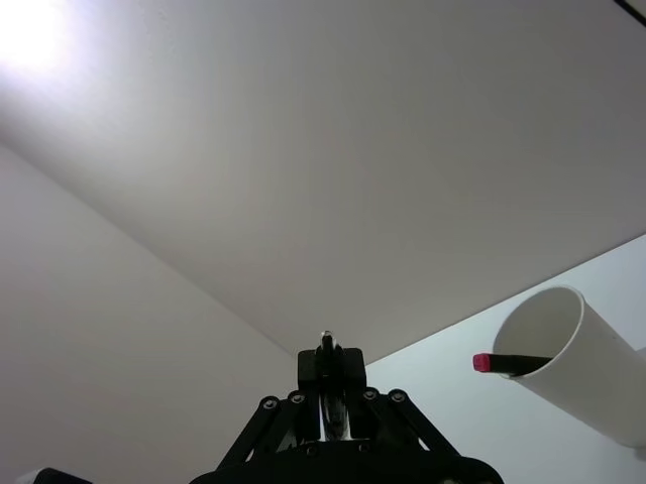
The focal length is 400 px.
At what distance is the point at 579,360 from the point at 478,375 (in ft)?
0.891

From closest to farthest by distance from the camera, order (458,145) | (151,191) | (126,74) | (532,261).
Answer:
1. (458,145)
2. (532,261)
3. (126,74)
4. (151,191)

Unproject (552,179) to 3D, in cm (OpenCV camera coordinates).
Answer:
(25.1, -6.8, 42.8)

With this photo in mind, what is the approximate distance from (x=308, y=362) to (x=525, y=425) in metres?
0.367

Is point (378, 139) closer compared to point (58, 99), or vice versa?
point (378, 139)

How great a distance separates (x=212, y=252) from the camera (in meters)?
0.833

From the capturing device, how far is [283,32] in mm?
446

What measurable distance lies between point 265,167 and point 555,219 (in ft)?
1.293

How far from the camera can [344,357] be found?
16.1 centimetres

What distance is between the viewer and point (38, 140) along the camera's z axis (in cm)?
82.3

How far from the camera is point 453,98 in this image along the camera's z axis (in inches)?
16.36

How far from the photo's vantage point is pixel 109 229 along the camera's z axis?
899 millimetres

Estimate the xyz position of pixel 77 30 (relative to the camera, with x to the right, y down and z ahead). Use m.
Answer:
(-0.354, -0.308, 0.571)

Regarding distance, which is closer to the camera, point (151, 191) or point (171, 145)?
point (171, 145)

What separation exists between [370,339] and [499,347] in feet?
1.565

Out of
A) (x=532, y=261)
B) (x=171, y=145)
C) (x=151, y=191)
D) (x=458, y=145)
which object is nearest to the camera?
(x=458, y=145)

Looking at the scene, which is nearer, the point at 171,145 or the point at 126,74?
the point at 126,74

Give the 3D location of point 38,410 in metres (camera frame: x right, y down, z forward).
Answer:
(-0.510, 0.305, 0.710)

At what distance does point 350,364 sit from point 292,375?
0.839 meters

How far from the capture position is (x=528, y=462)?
1.272ft

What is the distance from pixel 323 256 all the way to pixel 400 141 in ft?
0.900

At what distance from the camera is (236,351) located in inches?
36.21

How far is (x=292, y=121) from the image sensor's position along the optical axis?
1.721ft
